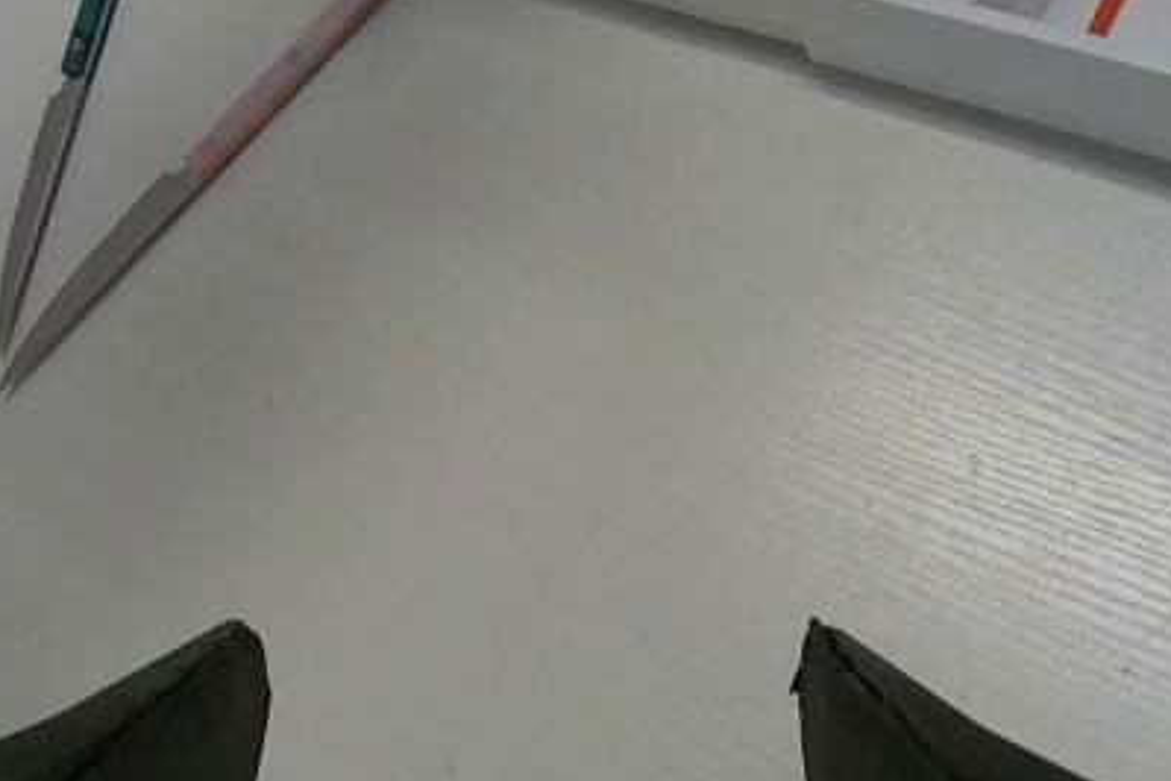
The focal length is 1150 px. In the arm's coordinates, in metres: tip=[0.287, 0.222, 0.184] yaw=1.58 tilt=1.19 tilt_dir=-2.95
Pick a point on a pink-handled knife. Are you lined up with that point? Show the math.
Pink-handled knife: pixel (239, 136)
Going straight down, the gripper lands at: (824, 745)
Error right in the picture ≈ -0.203 m
Error up in the picture ≈ 0.225 m
Picture right, in the arm's axes = (cos(yaw), sin(yaw)) = (cos(1.58), sin(1.58)) = (-0.009, 1.000)
Picture up, in the arm's axes = (-sin(yaw), cos(yaw)) = (-1.000, -0.009)
Move = error right * picture right + error up * picture up = -0.203 * (-0.009, 1.000) + 0.225 * (-1.000, -0.009) = (-0.223, -0.205) m
New position = tip + move = (0.287, 0.222) + (-0.223, -0.205) = (0.064, 0.017) m
Distance to move = sqrt((-0.223)^2 + (-0.205)^2) = 0.303 m
Lined up (within 0.02 m)? 0.303 >= 0.02, so no
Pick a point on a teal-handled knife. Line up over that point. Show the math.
Teal-handled knife: pixel (86, 54)
Going straight down, the gripper lands at: (824, 745)
Error right in the picture ≈ -0.286 m
Error up in the picture ≈ 0.284 m
Picture right, in the arm's axes = (cos(yaw), sin(yaw)) = (cos(1.58), sin(1.58)) = (-0.009, 1.000)
Picture up, in the arm's axes = (-sin(yaw), cos(yaw)) = (-1.000, -0.009)
Move = error right * picture right + error up * picture up = -0.286 * (-0.009, 1.000) + 0.284 * (-1.000, -0.009) = (-0.281, -0.289) m
New position = tip + move = (0.287, 0.222) + (-0.281, -0.289) = (0.006, -0.067) m
Distance to move = sqrt((-0.281)^2 + (-0.289)^2) = 0.403 m
Lined up before the move (within 0.02 m)? 0.403 >= 0.02, so no
